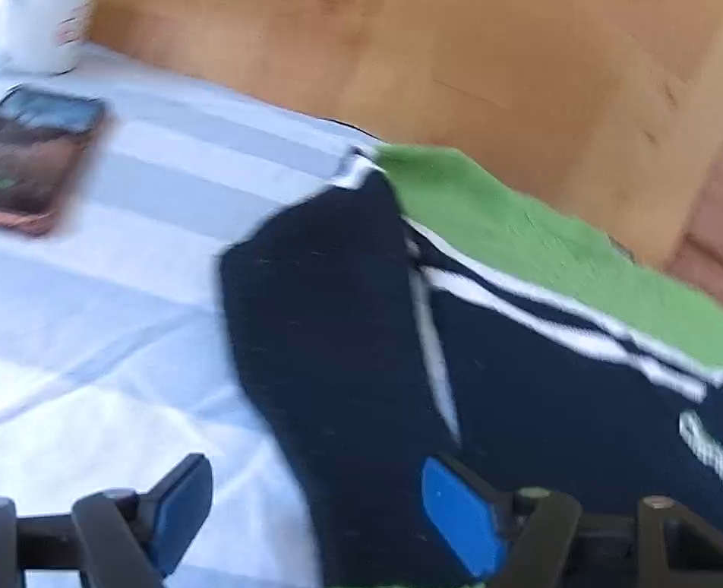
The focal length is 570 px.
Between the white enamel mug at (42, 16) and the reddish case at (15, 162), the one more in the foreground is the reddish case.
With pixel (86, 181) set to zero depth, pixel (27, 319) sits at -9cm.
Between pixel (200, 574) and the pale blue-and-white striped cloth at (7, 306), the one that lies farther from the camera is the pale blue-and-white striped cloth at (7, 306).
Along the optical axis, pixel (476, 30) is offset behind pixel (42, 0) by 17cm.
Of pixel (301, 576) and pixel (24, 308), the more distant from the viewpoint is pixel (24, 308).
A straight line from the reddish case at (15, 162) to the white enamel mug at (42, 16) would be 17cm long.
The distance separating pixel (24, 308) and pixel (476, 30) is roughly 48cm.
